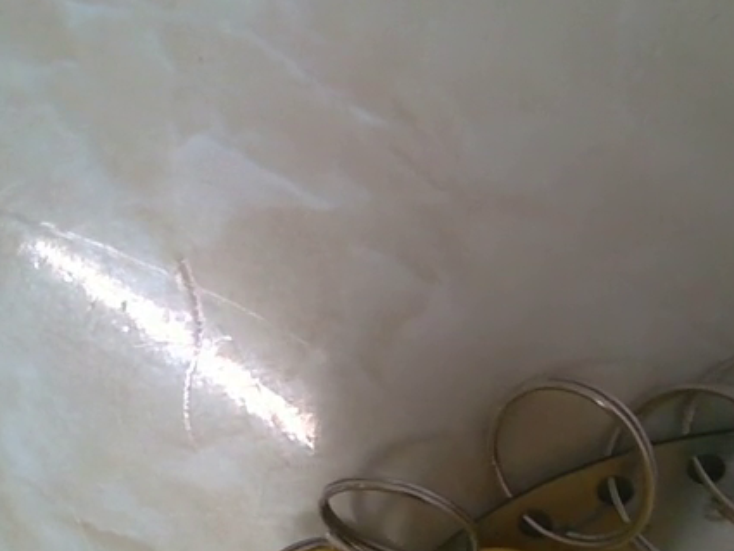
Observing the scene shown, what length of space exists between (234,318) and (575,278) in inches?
1.85

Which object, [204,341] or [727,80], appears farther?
[204,341]

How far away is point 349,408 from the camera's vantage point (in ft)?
0.31

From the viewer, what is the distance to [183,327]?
3.90 inches

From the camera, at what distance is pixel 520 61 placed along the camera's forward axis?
80 millimetres

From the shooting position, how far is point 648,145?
0.258ft

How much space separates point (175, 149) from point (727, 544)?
9.1 cm

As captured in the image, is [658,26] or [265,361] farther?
[265,361]

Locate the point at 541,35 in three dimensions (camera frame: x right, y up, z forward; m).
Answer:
(0.020, 0.028, 0.079)

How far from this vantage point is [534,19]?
79mm

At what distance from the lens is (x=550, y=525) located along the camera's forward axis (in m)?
0.09

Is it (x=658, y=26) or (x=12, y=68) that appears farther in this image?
(x=12, y=68)

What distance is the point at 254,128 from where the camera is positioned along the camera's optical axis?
9.0 centimetres

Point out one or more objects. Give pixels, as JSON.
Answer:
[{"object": "keyring", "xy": [645, 500]}]

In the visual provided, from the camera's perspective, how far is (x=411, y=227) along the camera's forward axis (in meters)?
0.09

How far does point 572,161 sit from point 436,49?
0.069 feet

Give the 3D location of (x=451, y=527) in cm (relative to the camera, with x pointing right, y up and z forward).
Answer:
(1.2, -3.6, 9.5)

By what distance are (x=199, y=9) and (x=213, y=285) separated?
36 millimetres
